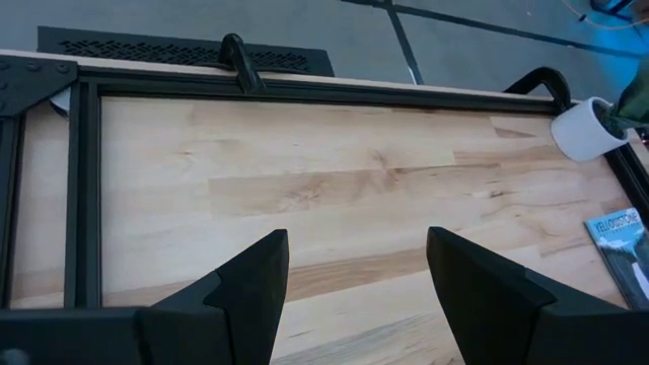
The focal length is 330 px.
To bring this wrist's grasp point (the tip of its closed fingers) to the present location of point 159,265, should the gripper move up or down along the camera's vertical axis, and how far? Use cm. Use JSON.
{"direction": "down", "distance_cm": 4.9}

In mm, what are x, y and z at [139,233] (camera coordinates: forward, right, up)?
(282, -163, -42)

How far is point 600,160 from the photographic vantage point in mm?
649

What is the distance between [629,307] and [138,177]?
697 mm

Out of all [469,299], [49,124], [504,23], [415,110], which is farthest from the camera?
[504,23]

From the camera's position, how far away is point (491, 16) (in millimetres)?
2632

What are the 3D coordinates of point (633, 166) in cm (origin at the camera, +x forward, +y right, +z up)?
(65.3, 61.4, 3.8)

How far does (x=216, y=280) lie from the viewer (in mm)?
69

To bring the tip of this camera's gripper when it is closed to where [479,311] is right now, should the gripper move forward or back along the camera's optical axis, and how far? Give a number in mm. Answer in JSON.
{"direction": "back", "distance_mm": 34}

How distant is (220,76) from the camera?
36.6 cm

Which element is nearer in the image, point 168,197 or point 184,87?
point 168,197

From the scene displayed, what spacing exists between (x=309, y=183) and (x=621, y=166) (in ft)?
2.184

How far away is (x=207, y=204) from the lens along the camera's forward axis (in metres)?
0.314

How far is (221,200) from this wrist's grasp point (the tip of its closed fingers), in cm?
24.0

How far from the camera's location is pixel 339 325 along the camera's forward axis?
1.037 feet

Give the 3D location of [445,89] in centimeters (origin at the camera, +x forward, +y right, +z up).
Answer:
(51.9, 18.7, 15.2)

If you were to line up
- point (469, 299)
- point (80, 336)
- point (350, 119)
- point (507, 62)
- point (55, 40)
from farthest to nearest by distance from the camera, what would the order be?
point (507, 62), point (55, 40), point (350, 119), point (469, 299), point (80, 336)

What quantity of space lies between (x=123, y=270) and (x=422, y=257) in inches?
11.98

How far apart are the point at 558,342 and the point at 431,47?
2.334m

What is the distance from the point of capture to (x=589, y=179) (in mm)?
603

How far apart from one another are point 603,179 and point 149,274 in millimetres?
768

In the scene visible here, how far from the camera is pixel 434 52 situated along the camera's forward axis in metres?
2.094

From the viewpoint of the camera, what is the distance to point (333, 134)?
408mm

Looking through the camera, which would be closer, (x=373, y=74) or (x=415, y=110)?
(x=415, y=110)

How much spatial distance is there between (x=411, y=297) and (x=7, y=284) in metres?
0.348

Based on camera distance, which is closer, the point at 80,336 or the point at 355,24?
the point at 80,336

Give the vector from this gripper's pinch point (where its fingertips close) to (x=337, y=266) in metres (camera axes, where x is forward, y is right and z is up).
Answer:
(0.231, 0.000, -0.064)
